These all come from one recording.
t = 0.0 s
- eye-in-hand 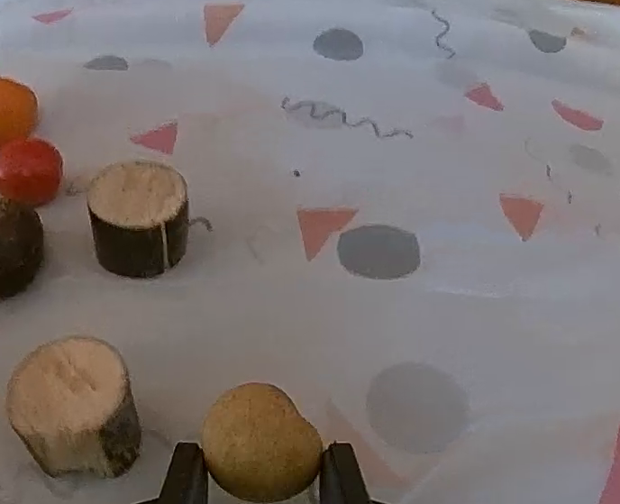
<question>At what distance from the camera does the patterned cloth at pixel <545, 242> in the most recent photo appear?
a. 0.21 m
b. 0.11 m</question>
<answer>a</answer>
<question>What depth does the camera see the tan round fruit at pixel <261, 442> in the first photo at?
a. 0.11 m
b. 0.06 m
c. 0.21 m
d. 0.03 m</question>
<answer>a</answer>
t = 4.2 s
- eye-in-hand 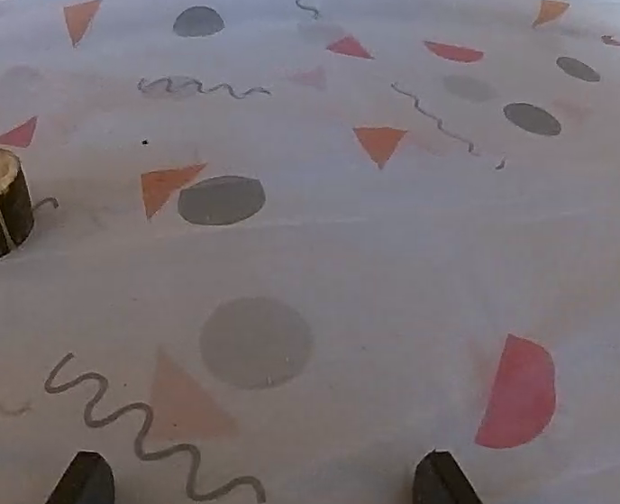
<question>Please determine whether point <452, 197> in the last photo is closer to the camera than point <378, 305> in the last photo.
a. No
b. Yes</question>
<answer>a</answer>
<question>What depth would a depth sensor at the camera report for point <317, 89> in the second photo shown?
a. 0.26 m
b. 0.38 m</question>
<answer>a</answer>
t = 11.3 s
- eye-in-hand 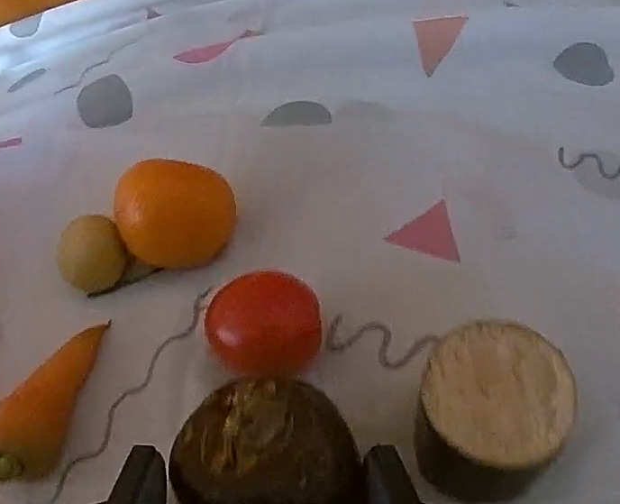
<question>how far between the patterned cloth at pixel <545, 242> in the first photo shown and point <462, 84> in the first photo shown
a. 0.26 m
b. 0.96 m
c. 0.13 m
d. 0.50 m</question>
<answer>c</answer>
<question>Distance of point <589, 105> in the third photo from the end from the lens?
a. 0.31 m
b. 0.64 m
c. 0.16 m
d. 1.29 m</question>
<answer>a</answer>
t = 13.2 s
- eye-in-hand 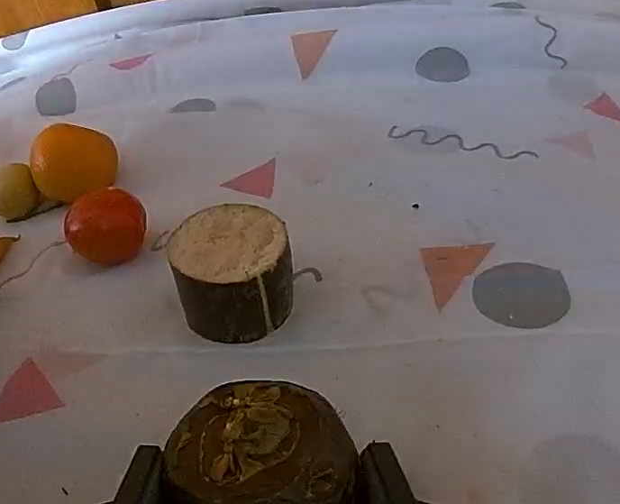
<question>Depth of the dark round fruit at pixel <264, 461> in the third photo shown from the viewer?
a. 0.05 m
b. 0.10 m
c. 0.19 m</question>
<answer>b</answer>
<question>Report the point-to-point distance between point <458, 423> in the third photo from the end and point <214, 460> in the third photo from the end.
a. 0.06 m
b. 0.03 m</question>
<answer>a</answer>
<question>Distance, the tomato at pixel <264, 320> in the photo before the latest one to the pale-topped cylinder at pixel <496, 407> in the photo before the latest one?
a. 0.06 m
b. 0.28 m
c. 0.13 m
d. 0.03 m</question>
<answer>a</answer>
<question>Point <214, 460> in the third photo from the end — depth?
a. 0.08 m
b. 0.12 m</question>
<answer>b</answer>
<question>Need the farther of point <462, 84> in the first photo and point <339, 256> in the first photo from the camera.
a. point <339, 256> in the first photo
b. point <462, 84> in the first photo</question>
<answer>b</answer>
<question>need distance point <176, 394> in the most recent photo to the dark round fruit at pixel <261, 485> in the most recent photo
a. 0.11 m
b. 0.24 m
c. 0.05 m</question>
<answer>c</answer>
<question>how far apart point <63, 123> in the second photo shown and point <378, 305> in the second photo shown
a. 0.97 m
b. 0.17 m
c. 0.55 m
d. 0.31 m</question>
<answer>b</answer>
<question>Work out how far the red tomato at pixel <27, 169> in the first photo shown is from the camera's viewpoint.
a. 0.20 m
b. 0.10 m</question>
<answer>a</answer>
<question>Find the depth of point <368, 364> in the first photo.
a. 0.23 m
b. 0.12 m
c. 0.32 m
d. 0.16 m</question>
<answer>d</answer>
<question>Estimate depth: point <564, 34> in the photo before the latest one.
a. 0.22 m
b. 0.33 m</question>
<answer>a</answer>
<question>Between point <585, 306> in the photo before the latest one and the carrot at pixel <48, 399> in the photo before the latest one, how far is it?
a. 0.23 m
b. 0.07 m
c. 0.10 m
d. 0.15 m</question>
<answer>d</answer>
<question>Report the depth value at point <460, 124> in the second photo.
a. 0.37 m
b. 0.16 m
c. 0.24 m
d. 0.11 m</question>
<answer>c</answer>
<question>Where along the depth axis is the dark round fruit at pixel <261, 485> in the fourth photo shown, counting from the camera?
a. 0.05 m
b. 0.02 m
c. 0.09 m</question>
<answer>c</answer>
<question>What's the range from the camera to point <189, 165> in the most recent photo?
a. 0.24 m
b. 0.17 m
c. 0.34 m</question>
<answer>a</answer>
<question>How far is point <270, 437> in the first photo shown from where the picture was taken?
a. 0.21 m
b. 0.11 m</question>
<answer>b</answer>
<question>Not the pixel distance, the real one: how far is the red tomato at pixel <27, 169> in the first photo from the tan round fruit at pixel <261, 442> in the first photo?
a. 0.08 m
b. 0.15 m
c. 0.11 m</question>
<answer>b</answer>
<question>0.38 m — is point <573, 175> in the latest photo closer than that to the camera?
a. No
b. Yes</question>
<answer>b</answer>
